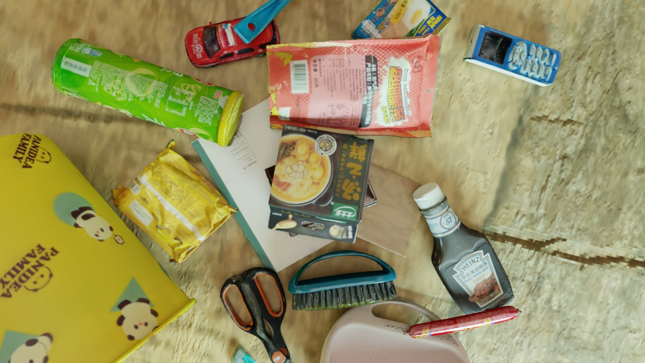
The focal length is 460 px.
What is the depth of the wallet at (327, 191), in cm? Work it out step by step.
Edges: (328, 132), (311, 236)
True size across the view ≈ 13.6 cm
Size in the image = √((328 − 311)² + (236 − 132)²) = 105 px
Distance = focal length × true size ÷ size in the image = 460 × 13.6 ÷ 105 = 59.6 cm
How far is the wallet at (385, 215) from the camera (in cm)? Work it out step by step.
Edges: (401, 175), (374, 244)
True size across the view ≈ 9.8 cm
Size in the image = √((401 − 374)² + (244 − 175)²) = 74 px
Distance = focal length × true size ÷ size in the image = 460 × 9.8 ÷ 74 = 60.9 cm
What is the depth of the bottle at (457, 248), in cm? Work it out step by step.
Edges: (424, 184), (492, 308)
True size across the view ≈ 18.7 cm
Size in the image = √((492 − 424)² + (308 − 184)²) = 141 px
Distance = focal length × true size ÷ size in the image = 460 × 18.7 ÷ 141 = 61.0 cm
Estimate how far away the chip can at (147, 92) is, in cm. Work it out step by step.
Edges: (53, 59), (238, 121)
True size across the view ≈ 23.7 cm
Size in the image = √((238 − 53)² + (121 − 59)²) = 195 px
Distance = focal length × true size ÷ size in the image = 460 × 23.7 ÷ 195 = 55.9 cm
